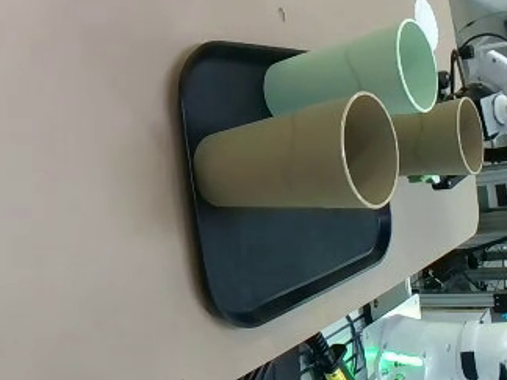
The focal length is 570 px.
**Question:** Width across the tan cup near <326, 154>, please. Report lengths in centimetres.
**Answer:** 7.2 centimetres

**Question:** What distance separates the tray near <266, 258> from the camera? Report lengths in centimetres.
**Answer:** 54.8 centimetres

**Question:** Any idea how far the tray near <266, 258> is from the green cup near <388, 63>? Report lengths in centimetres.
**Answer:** 22.2 centimetres

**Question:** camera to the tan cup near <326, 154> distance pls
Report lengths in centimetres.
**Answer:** 38.7 centimetres

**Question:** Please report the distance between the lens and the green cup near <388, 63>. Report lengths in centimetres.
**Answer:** 47.7 centimetres

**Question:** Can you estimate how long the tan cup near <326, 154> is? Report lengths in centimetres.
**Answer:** 16.9 centimetres

